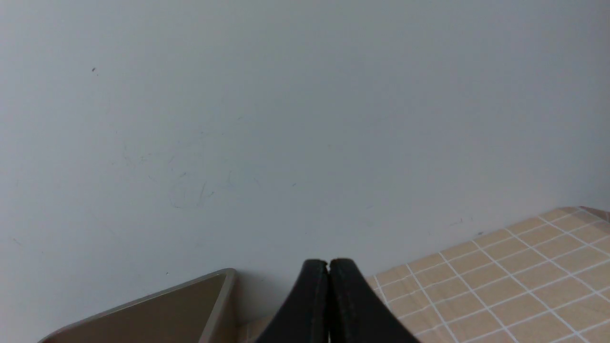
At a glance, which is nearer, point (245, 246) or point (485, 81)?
point (485, 81)

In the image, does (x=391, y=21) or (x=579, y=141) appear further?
(x=579, y=141)

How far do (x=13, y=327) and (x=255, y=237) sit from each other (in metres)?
0.38

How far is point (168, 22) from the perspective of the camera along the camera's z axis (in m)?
0.52

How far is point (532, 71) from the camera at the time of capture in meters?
0.56

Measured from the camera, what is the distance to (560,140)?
58.5cm

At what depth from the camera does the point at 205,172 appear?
0.57m

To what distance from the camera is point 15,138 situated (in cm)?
55.4

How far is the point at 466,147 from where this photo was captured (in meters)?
0.58

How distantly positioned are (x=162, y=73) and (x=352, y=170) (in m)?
0.27

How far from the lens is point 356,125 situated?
1.869ft

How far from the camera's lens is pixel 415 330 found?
47.6 centimetres

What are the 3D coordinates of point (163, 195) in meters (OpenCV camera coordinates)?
(-0.202, 0.022, 0.580)

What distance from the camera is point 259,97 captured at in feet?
1.81

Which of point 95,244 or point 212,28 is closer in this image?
point 212,28

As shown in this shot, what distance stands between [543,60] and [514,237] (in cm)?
23.2

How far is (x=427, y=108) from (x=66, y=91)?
0.46 metres

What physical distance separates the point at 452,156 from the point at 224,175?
308 millimetres

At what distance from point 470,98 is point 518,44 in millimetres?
87

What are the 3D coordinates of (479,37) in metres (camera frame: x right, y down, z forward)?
(0.207, -0.178, 0.545)

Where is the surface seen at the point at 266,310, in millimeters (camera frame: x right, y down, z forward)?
(-70, 192, 633)
